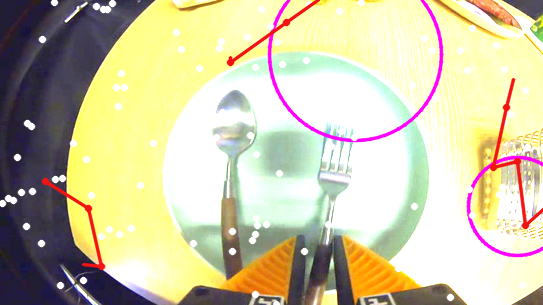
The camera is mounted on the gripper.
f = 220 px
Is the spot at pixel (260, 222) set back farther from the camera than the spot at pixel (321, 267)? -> yes
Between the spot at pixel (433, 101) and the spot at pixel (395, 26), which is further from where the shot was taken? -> the spot at pixel (395, 26)
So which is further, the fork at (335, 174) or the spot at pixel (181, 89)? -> the spot at pixel (181, 89)
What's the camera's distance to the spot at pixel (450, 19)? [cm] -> roughly 16.1 centimetres
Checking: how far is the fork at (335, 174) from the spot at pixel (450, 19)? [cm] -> roughly 30.0 centimetres
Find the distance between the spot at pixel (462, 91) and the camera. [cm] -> roughly 14.1 centimetres
